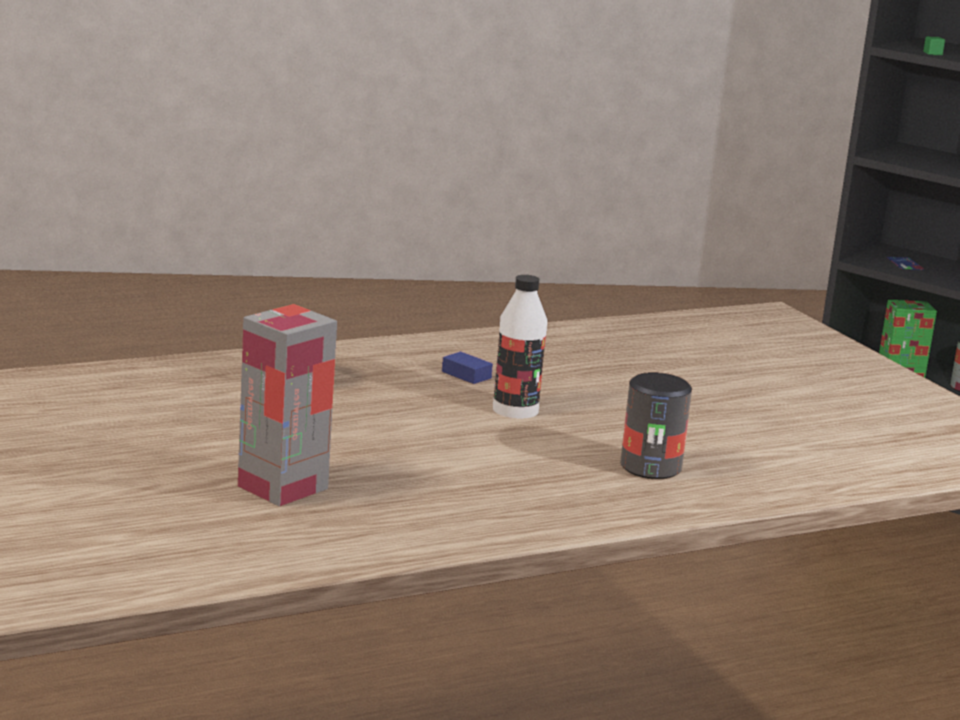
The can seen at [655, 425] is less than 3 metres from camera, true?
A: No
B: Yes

B

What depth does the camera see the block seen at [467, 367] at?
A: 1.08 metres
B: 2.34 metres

B

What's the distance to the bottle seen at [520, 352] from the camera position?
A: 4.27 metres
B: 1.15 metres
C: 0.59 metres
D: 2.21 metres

D

